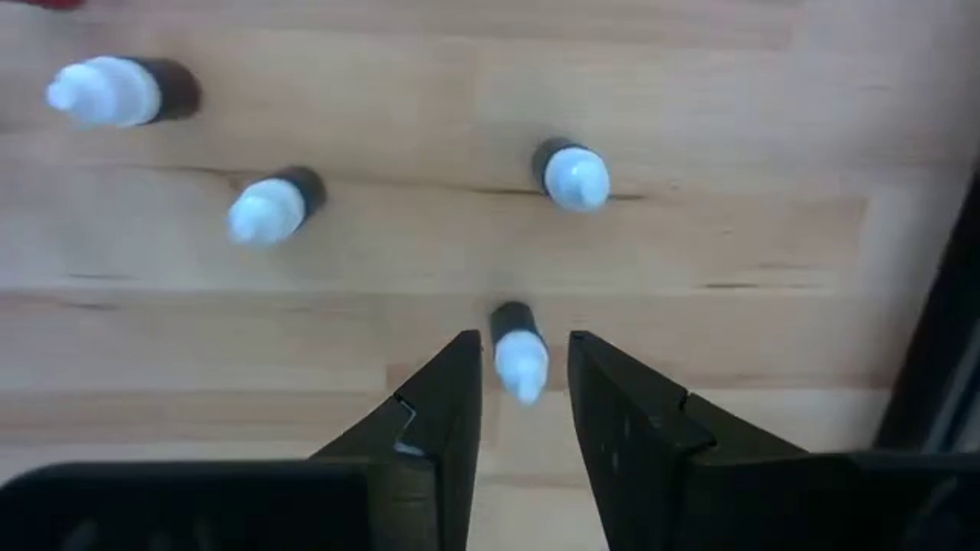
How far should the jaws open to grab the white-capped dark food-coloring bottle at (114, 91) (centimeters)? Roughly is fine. 2
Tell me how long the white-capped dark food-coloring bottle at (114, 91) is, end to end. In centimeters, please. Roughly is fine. 5
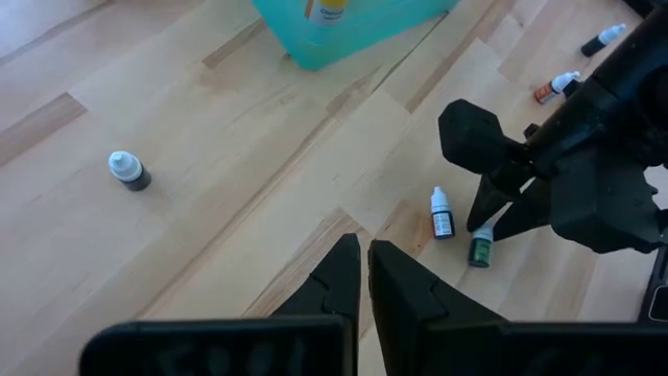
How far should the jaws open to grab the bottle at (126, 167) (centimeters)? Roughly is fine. 2
